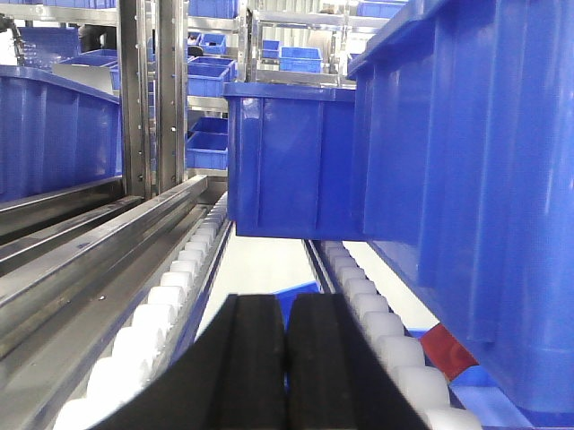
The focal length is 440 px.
**Question:** Is the point at x=402, y=41 at a shallower depth than the roller lanes at x=179, y=286?
A. Yes
B. No
**Answer:** A.

**Question:** What distance separates the point at x=339, y=392 from the camera?
A. 72 millimeters
B. 117 millimeters
C. 45 millimeters
**Answer:** A.

**Question:** Give me the range from the camera to the point at x=68, y=272.
A. 621 millimeters
B. 373 millimeters
**Answer:** B.

**Question:** depth from camera for the point at x=260, y=313
A. 101 millimeters
B. 58 millimeters
**Answer:** A.

